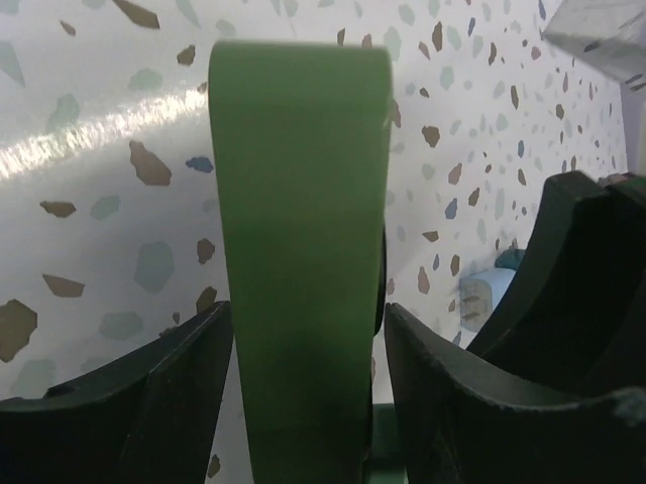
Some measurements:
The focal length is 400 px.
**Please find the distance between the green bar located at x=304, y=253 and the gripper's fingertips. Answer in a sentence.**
The green bar located at x=304, y=253 is 6.7 cm away.

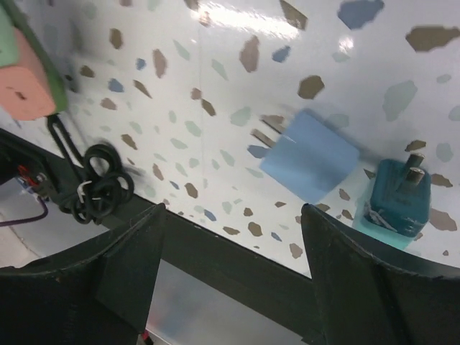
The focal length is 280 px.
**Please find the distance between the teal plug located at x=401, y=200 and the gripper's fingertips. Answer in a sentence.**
The teal plug located at x=401, y=200 is 8.3 cm away.

